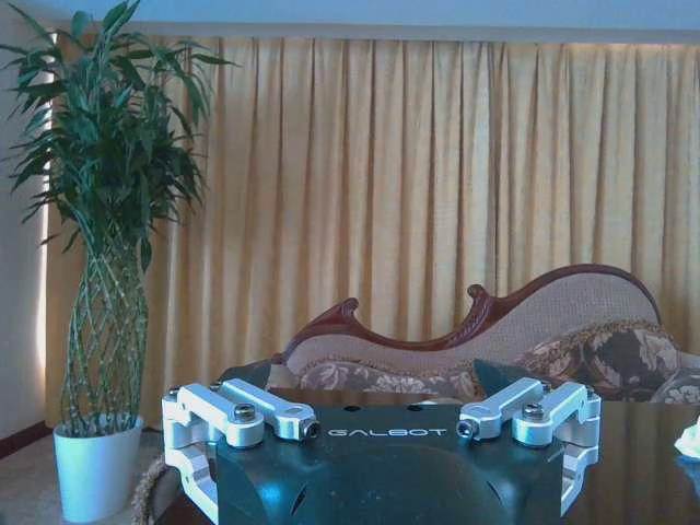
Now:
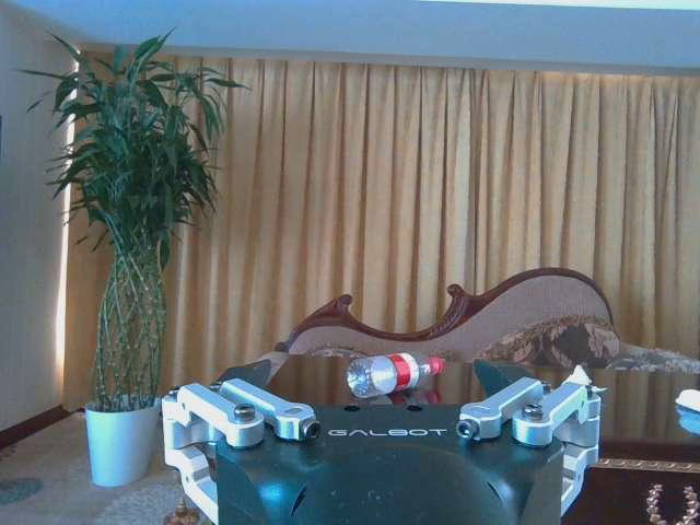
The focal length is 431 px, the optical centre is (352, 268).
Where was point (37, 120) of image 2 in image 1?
[6, 108]
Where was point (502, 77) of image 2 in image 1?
[524, 50]
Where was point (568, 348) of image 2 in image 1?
[615, 359]
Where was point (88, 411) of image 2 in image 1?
[57, 436]
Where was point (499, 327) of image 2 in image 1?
[529, 334]
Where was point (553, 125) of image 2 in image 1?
[583, 104]
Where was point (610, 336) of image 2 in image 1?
[665, 344]
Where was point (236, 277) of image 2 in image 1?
[231, 279]
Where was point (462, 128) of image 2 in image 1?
[479, 109]
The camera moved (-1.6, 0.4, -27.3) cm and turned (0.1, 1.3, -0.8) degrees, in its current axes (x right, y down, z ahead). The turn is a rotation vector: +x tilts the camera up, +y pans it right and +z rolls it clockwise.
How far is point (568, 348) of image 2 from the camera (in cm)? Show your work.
In image 1: (615, 359)
Lens distortion: small
Corrected for the turn = (615, 359) rotated by (-0.1, -1.3, 0.8) degrees = (601, 362)
Parallax in x = 601 - 568 = 33 px
Pixels from centre = 601 - 352 = 249 px
Depth = (focal length * move right - pixels from centre * move ahead) / parallax = (431 * (-1.6) - 249 * (-27.3)) / 33 = (-689.6 - (-6797.7)) / 33 = 6108.1 / 33 = 185.1 cm
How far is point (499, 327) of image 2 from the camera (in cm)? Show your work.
In image 1: (529, 334)
Lens distortion: small
Corrected for the turn = (529, 334) rotated by (-0.1, -1.3, 0.8) degrees = (517, 337)
Parallax in x = 517 - 499 = 18 px
Pixels from centre = 517 - 352 = 165 px
Depth = (focal length * move right - pixels from centre * move ahead) / parallax = (431 * (-1.6) - 165 * (-27.3)) / 18 = (-689.6 - (-4504.5)) / 18 = 3814.9 / 18 = 211.9 cm
